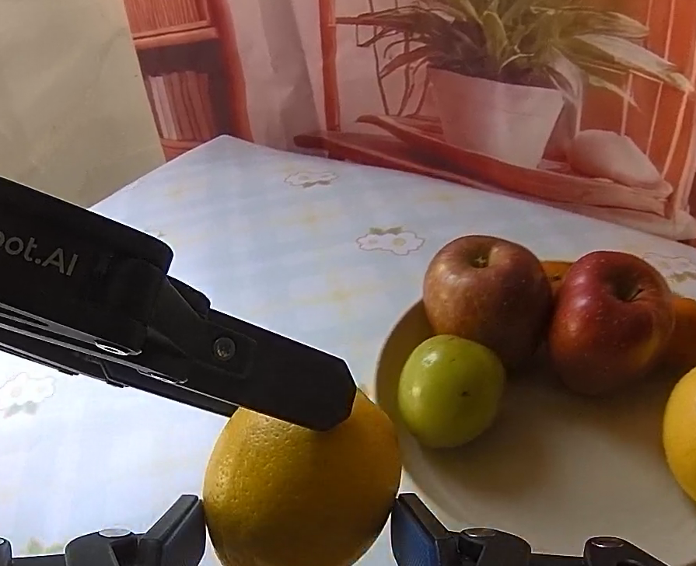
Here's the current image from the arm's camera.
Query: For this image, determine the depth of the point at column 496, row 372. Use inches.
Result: 9 inches
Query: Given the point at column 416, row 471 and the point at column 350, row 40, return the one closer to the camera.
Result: the point at column 416, row 471
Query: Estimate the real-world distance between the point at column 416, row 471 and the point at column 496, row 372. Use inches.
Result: 2 inches
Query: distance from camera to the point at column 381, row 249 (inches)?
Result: 16 inches
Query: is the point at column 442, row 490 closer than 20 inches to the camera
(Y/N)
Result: Y
